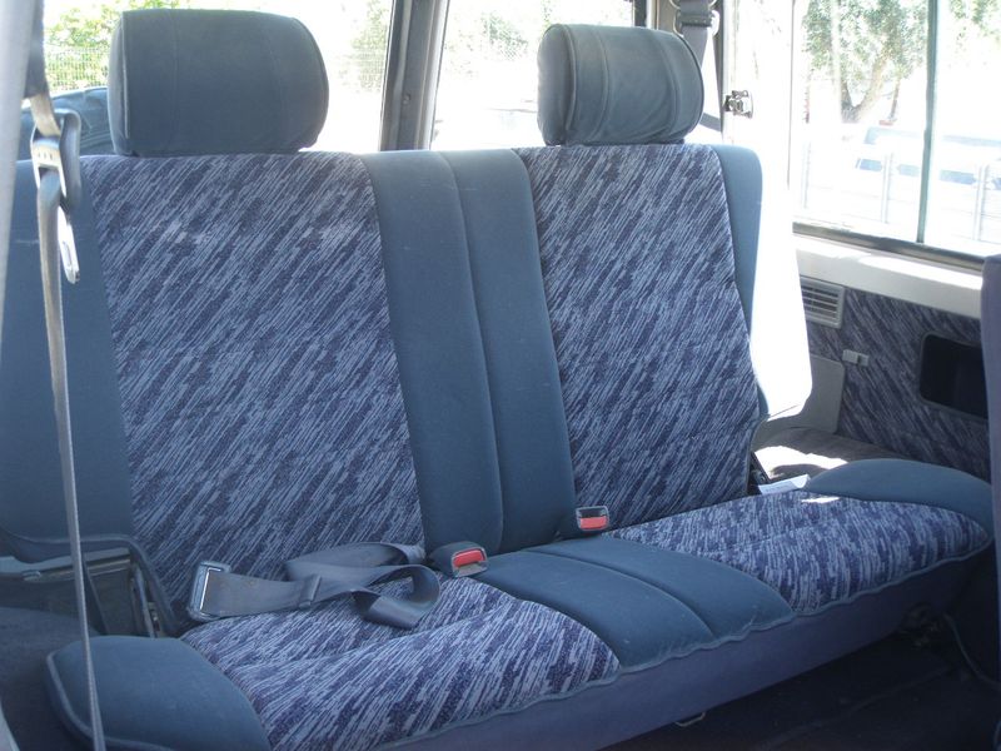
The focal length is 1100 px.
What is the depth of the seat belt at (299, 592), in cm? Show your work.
Endpoints: (192, 577), (439, 587)
Actual size ≈ 27.7 cm
Size in pixels = √((439 − 192)² + (587 − 577)²) = 247 px
Distance from the camera = focal length × actual size ÷ size in pixels = 1100 × 27.7 ÷ 247 = 123.4 cm
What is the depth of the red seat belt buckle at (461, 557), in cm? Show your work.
Endpoints: (429, 562), (487, 556)
Actual size ≈ 7.1 cm
Size in pixels = √((487 − 429)² + (562 − 556)²) = 58 px
Distance from the camera = focal length × actual size ÷ size in pixels = 1100 × 7.1 ÷ 58 = 134.7 cm
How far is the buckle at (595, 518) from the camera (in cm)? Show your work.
Endpoints: (575, 520), (610, 520)
Actual size ≈ 4.7 cm
Size in pixels = 610 − 575 = 35 px
Distance from the camera = focal length × actual size ÷ size in pixels = 1100 × 4.7 ÷ 35 = 147.7 cm
